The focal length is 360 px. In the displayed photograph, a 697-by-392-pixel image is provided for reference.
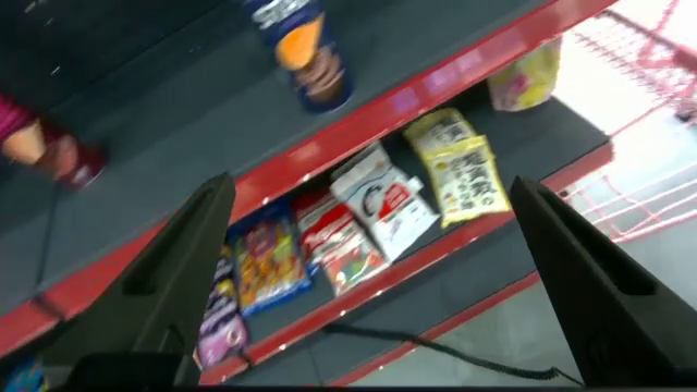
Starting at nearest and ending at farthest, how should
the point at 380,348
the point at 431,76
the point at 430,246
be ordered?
the point at 431,76 → the point at 430,246 → the point at 380,348

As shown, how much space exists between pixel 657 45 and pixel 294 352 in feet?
3.654

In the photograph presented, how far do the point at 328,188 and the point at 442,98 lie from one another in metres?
0.488

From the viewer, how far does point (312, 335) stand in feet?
3.656

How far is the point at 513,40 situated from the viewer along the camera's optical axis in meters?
0.388

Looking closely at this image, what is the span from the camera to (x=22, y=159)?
0.448m

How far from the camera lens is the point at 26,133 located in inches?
16.86

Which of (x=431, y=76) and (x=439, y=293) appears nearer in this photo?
(x=431, y=76)

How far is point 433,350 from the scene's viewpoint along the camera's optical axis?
1.106 meters

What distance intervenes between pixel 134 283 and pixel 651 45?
0.816 metres

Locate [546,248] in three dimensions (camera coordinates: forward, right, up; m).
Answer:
(0.104, 0.057, -0.013)

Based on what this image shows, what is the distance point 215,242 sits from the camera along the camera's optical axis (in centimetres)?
10.8

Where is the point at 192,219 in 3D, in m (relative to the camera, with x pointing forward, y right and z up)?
(0.101, -0.043, -0.004)

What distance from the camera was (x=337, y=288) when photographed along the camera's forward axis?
740 mm

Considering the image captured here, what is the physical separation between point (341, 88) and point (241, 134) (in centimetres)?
13.8

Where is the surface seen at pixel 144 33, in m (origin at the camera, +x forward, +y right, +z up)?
(0.531, -0.300, 0.254)

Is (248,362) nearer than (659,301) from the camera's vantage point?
No

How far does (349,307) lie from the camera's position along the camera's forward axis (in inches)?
30.49

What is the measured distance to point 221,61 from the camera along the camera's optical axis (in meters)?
0.548

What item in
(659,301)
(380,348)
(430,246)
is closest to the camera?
(659,301)

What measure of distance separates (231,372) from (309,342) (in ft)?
1.183

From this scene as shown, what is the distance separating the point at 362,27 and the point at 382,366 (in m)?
0.937

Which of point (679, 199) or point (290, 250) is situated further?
point (679, 199)
